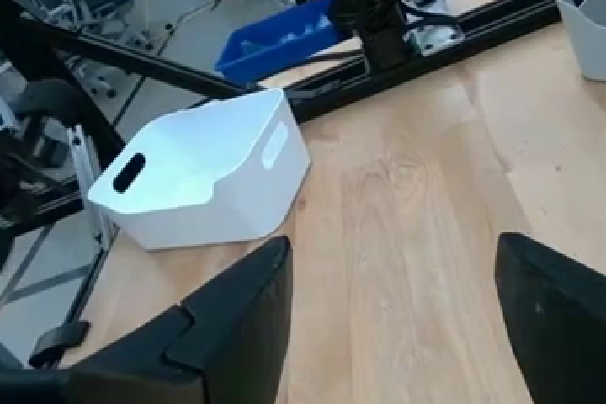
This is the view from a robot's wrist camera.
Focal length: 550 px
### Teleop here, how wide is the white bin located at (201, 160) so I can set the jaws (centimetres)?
20.9

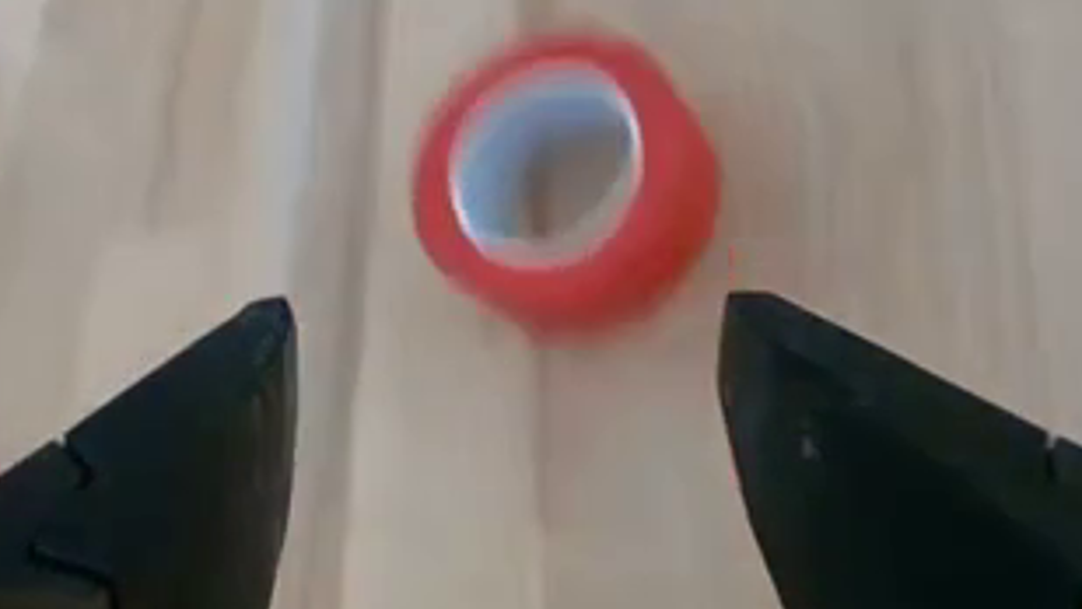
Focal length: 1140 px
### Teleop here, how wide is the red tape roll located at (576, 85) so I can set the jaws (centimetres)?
6.3

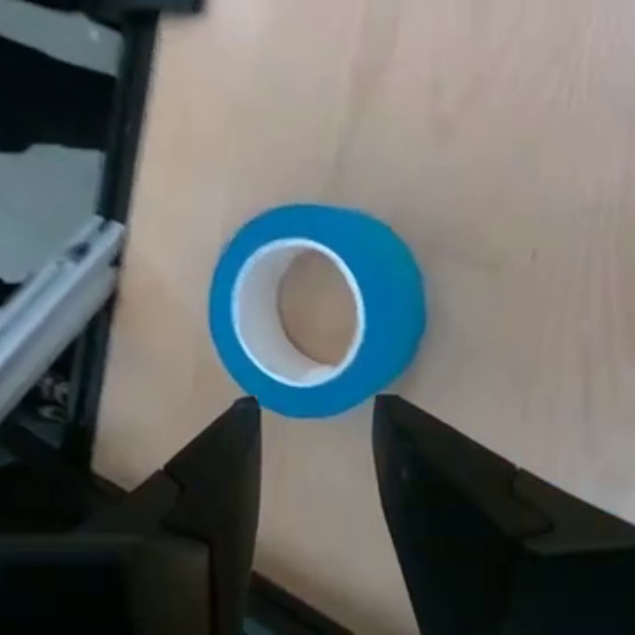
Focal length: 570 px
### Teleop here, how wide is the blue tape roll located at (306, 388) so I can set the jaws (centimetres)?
6.3

